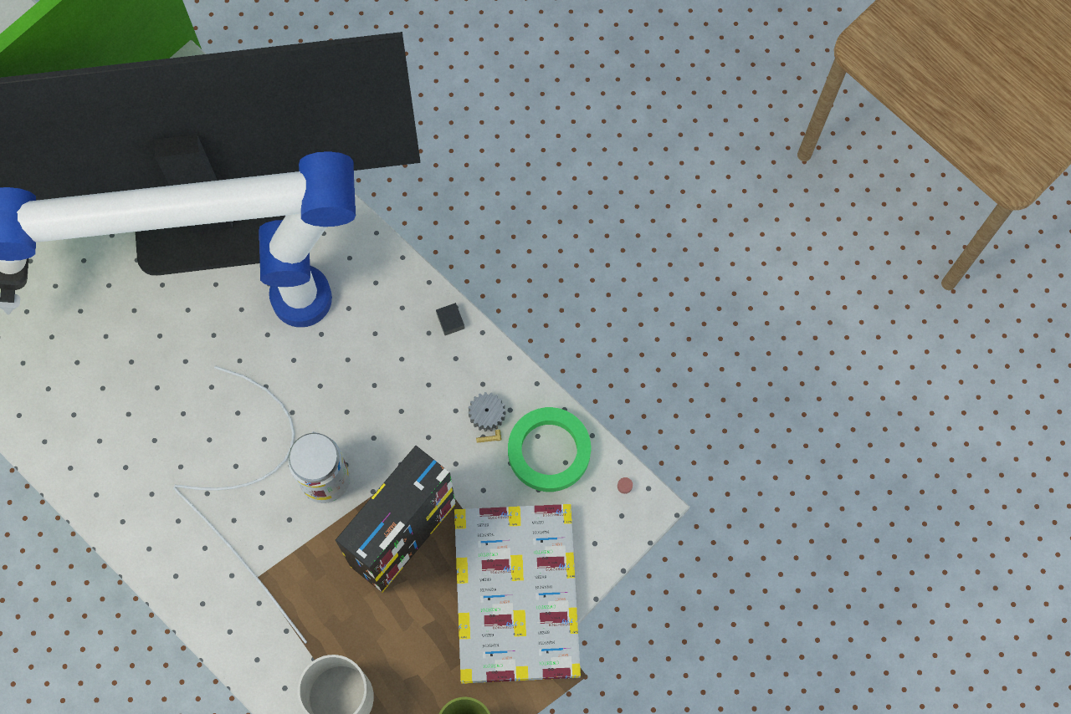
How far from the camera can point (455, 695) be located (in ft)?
7.399

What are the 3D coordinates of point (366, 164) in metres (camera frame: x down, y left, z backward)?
(-0.263, 0.230, -2.341)

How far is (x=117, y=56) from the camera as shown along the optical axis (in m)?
2.396

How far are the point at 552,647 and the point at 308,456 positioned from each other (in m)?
0.405

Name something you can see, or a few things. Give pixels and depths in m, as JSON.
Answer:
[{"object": "block", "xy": [450, 318], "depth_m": 2.386}, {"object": "jar", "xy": [319, 467], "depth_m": 2.203}]

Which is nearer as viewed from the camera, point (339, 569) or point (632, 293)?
point (339, 569)

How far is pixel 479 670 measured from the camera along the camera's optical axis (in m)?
2.240

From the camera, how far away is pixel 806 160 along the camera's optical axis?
3.399 metres

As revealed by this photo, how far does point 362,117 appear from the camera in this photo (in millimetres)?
2196

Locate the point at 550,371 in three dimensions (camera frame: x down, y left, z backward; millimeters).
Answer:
(28, -30, -3279)

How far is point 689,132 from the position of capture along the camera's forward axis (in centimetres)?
342.1

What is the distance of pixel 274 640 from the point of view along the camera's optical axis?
7.465 ft

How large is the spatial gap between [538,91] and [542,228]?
29.3 cm

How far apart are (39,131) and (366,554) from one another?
2.159 feet

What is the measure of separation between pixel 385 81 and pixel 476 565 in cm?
64.8

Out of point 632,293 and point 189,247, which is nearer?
point 189,247

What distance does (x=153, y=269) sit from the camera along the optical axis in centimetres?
241.0
